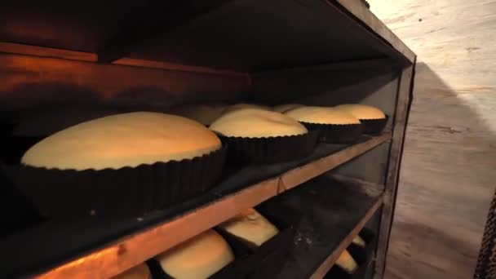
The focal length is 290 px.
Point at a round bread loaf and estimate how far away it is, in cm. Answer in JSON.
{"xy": [122, 142], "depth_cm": 31.1}
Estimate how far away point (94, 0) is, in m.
0.425
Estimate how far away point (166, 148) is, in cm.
32.1
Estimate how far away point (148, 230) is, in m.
0.272
